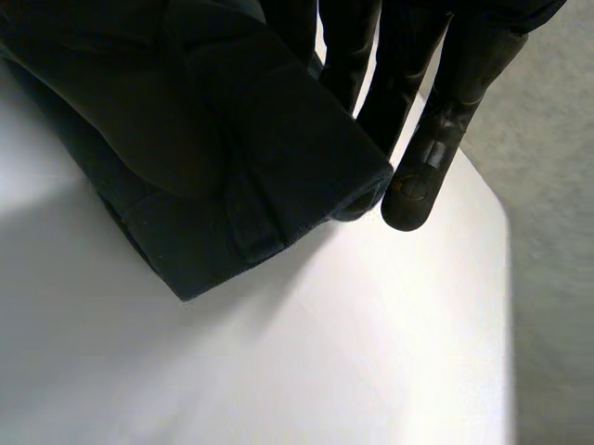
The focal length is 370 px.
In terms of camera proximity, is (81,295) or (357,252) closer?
(81,295)

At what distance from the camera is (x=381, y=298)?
0.285 m

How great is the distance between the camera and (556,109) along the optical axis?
0.554m

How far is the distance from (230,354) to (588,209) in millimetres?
664

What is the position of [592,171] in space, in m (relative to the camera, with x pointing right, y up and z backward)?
(0.467, 0.076, -0.566)

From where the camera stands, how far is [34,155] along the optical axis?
142 millimetres

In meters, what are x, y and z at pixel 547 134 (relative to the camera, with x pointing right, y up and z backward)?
(0.401, 0.134, -0.573)

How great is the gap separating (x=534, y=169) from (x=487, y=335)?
1.130ft

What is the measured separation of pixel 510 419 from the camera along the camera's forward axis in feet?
1.189

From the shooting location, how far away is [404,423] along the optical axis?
0.247m

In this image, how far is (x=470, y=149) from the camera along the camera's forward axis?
0.637 meters

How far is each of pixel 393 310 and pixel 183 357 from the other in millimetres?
183

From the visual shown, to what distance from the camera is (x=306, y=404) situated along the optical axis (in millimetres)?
195

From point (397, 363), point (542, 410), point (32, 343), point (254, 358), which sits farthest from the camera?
point (542, 410)

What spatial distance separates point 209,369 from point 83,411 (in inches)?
2.03

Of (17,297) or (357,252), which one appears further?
(357,252)

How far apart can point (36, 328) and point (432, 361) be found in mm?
285

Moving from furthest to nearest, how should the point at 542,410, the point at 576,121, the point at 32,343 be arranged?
the point at 576,121
the point at 542,410
the point at 32,343

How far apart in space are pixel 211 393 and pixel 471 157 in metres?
0.623

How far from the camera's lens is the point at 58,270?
0.445 feet

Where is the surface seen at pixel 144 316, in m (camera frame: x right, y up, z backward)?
(-0.063, -0.041, -0.153)

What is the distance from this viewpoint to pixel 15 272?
0.415 ft
